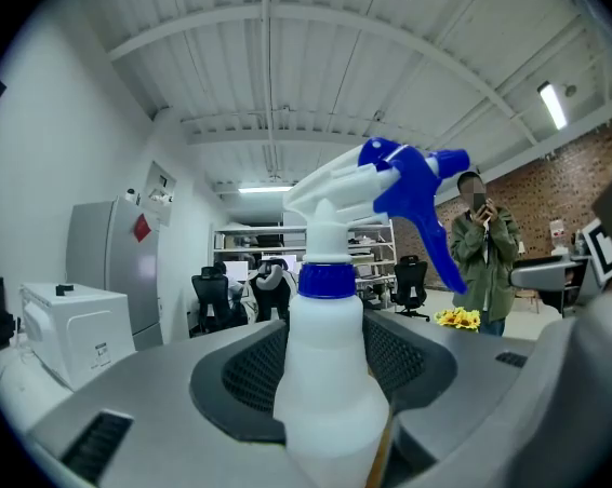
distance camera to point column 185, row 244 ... 2.0 meters
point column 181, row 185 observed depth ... 1.8 meters
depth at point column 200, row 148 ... 2.1 meters
